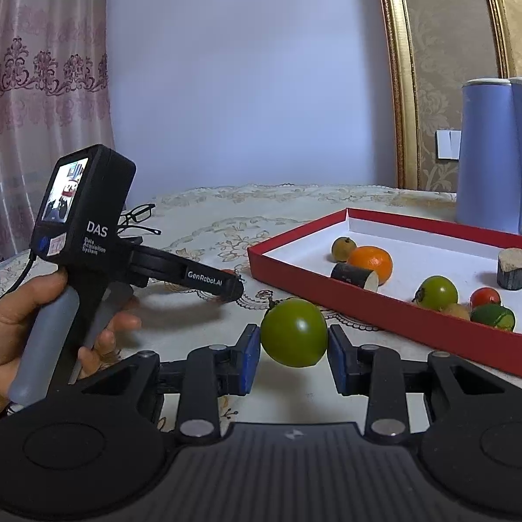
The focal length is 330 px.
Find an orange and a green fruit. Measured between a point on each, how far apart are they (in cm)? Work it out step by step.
Orange: pixel (370, 257), depth ≈ 30.1 cm
Green fruit: pixel (293, 328), depth ≈ 12.9 cm
Gap across the image ≈ 7.8 cm
Depth gap = 30.1 - 12.9 = 17.2 cm
Distance = √(gap across the image² + depth gap²) = √(7.8² + 17.2²) = 18.9 cm
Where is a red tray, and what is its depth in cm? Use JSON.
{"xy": [431, 255], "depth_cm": 36.2}
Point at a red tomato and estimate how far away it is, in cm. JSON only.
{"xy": [486, 295], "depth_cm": 23.1}
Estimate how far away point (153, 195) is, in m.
1.36
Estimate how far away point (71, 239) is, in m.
0.16
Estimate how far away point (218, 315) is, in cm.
29.2
